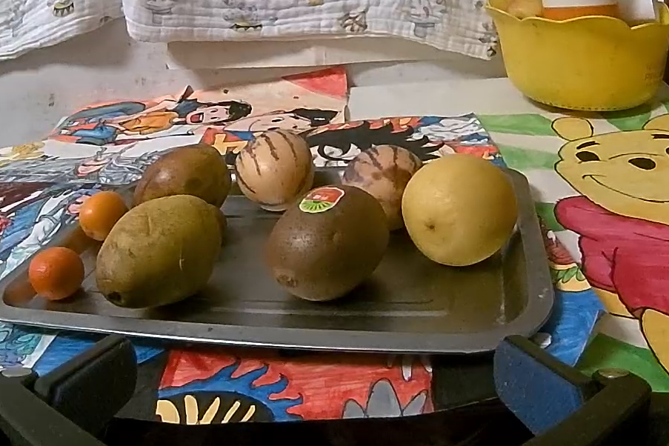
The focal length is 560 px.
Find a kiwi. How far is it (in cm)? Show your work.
Position in the image: (327, 243)
Opposite edges: (278, 284), (378, 202)
Span in pixels = √((378 − 278)² + (284 − 202)²) = 129 px
Physical span ≈ 6.0 cm
Distance = focal length × physical span / span in pixels = 560 × 6.0 / 129 = 26.0 cm
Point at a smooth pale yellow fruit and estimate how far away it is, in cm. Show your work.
Position in the image: (458, 206)
Opposite edges: (406, 229), (512, 190)
Span in pixels = √((512 − 406)² + (229 − 190)²) = 113 px
Physical span ≈ 5.5 cm
Distance = focal length × physical span / span in pixels = 560 × 5.5 / 113 = 27.3 cm
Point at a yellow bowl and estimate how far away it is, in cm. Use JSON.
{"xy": [595, 62], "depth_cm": 43.3}
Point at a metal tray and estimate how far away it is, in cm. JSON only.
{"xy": [418, 306], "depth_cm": 25.3}
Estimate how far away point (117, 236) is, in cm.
25.7
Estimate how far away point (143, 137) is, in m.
0.58
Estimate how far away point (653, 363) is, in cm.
19.3
